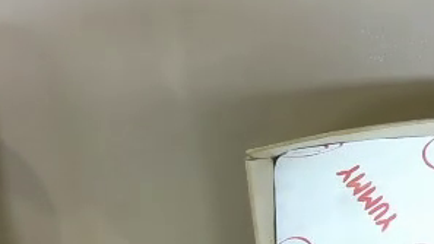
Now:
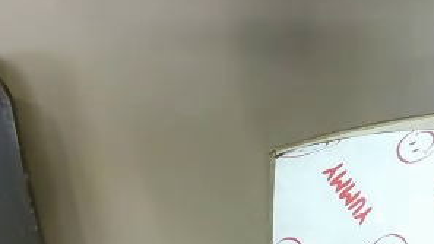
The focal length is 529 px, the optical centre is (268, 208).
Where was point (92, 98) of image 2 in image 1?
[125, 132]
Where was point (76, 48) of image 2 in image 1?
[95, 19]
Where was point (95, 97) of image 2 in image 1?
[132, 129]
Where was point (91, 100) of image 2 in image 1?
[122, 135]
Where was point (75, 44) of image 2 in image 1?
[93, 9]
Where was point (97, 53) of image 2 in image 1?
[142, 32]
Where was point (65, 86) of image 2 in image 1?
[64, 102]
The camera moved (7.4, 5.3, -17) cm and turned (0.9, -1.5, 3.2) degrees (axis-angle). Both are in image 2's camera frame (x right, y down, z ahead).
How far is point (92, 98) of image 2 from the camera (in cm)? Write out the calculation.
In image 1: (125, 132)
Lens distortion: too large to triangulate
Depth ≈ 31.9 cm
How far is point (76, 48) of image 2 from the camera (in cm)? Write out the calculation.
In image 1: (95, 19)
Lens distortion: too large to triangulate
Depth ≈ 30.8 cm
